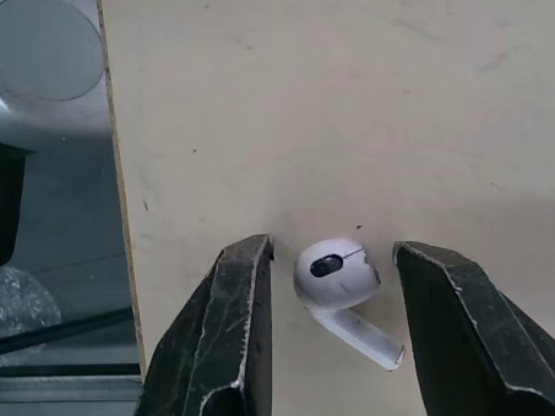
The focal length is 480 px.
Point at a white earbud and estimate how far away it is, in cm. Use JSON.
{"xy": [335, 278], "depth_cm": 10.2}
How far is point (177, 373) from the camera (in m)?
0.062
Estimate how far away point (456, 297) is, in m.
0.071
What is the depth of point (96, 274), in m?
0.852
